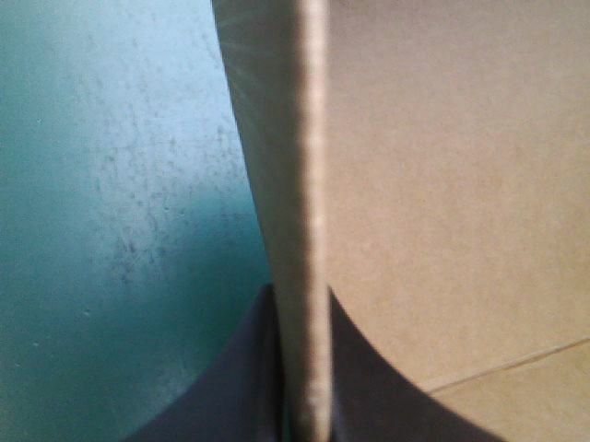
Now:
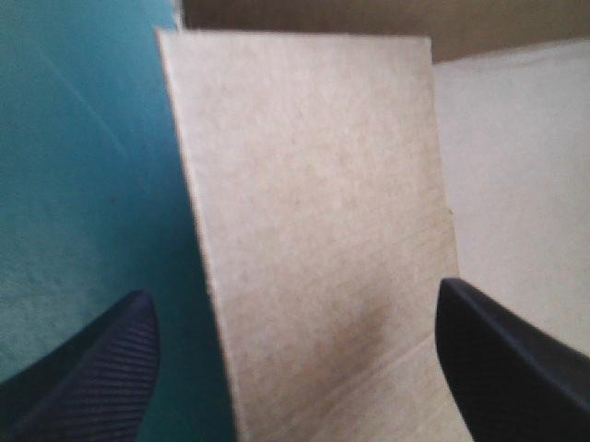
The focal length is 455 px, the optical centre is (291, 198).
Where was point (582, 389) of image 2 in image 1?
on the gripper
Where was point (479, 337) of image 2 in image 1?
on the gripper
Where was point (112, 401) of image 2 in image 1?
on the gripper
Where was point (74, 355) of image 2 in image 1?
on the gripper
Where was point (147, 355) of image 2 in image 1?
on the gripper
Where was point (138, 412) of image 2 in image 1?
on the gripper
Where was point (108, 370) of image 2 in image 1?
on the gripper
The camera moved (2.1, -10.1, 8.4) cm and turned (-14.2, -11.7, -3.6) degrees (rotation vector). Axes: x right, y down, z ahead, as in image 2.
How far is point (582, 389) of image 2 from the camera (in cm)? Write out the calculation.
In image 1: it moves with the camera, so can't triangulate
Depth by eye ~ 6.9 cm
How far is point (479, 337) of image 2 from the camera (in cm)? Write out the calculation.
In image 1: it moves with the camera, so can't triangulate
Depth by eye ~ 9.5 cm
